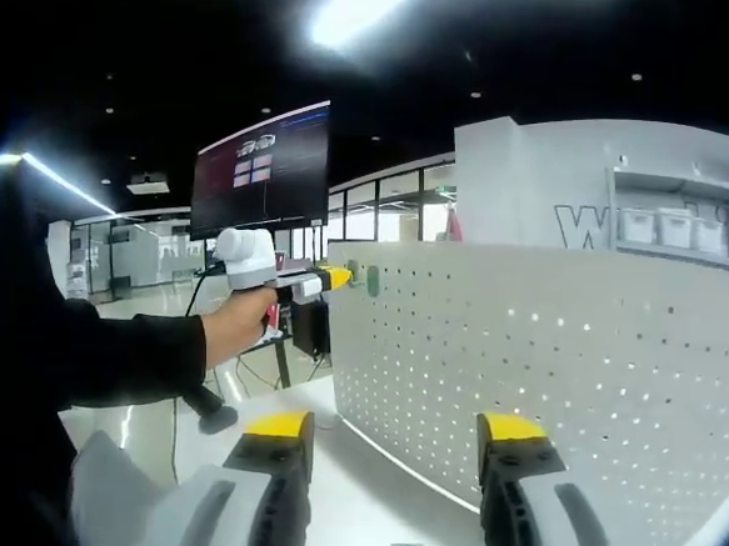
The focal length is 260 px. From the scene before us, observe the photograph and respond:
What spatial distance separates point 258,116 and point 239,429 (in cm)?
309.8

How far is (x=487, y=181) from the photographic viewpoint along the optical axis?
8.115ft

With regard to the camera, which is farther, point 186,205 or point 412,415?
point 186,205

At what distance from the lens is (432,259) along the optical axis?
293mm

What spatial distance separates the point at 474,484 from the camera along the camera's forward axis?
0.799 feet

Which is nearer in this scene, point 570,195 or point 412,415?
point 412,415

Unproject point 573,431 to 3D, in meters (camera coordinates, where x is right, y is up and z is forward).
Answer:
(0.194, -0.148, 0.156)

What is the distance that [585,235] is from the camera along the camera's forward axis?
181.7 centimetres

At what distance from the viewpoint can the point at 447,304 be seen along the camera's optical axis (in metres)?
0.28

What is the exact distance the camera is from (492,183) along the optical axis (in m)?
2.43

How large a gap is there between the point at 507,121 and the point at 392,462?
10.040 feet

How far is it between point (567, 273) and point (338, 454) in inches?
18.06

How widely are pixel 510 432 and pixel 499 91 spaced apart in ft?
9.17

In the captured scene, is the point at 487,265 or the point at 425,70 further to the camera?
the point at 425,70

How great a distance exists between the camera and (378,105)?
2.50 m

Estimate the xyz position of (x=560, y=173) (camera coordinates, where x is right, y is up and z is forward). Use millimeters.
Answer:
(1893, 1039, 1940)

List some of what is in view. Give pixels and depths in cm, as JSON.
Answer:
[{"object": "white worktop", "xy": [375, 507], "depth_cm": 27.0}]

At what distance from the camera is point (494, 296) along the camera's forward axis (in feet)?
0.76
